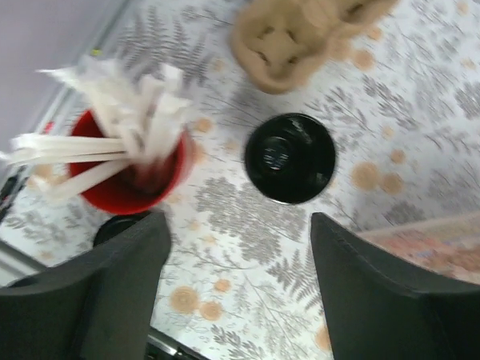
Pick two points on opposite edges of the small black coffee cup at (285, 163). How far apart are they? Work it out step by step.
Actual size ~ 9.1 cm
Endpoints: (259, 190), (323, 125)
Apparent size = sqrt((323 - 259)**2 + (190 - 125)**2) = 91 px
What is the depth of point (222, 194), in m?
0.467
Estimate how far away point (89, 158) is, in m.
0.311
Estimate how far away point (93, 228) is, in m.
0.456
